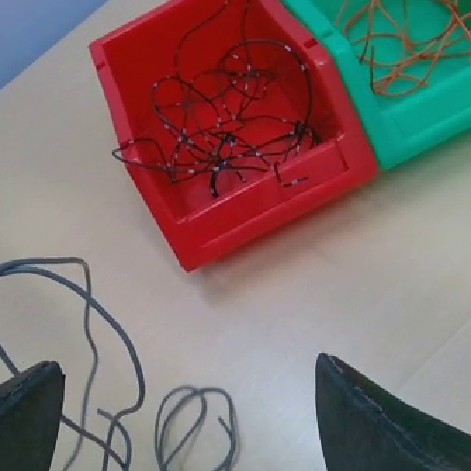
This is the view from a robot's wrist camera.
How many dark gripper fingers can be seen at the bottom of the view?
Two.
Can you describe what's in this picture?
A red bin holding dark cables and a green bin holding orange ones sit on a pale table, with loose grey cables and two dark gripper fingers in the foreground.
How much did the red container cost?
Can't tell from the photo.
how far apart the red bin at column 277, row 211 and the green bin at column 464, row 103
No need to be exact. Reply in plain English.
Just about 111 millimetres.
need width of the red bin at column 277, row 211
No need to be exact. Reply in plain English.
Just about 120 millimetres.
